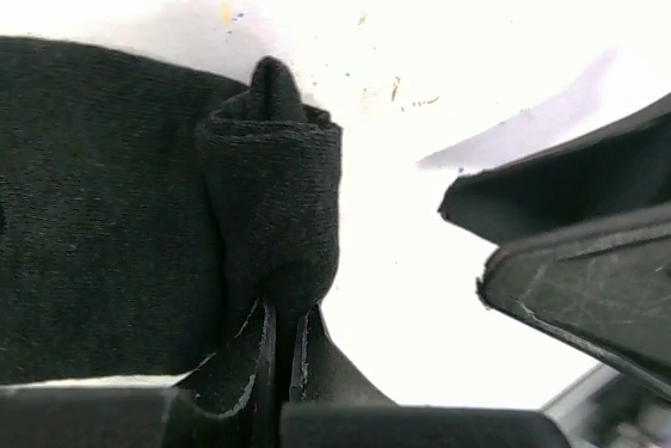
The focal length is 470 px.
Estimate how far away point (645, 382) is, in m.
0.099
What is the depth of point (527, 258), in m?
0.096
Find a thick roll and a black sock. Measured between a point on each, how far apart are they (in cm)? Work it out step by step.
Thick roll: at (272, 191), depth ≈ 13.1 cm
Black sock: at (63, 203), depth ≈ 12.3 cm
Difference across the image ≈ 5.5 cm
Depth difference = 13.1 - 12.3 = 0.8 cm
Distance = √(difference across the image² + depth difference²) = √(5.5² + 0.8²) = 5.6 cm
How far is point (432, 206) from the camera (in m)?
0.199
